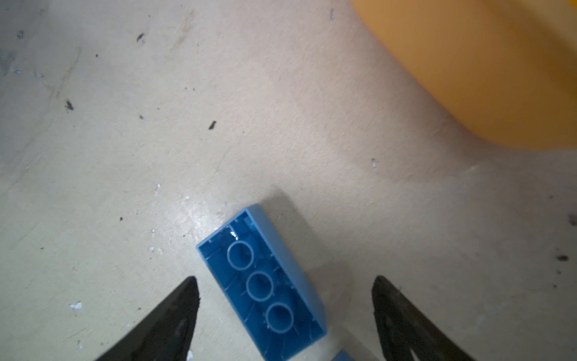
From where this photo was taken, how far away is the point at (123, 109), in cm? Leave out the unit.
13.0

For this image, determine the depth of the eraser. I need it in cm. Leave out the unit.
not in this picture

Point to the upturned blue brick, then give the depth in cm.
(262, 287), 9.9 cm

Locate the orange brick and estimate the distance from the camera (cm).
no orange brick in view

The point at (385, 214) — depth, in cm? Leave out the unit.
10.9

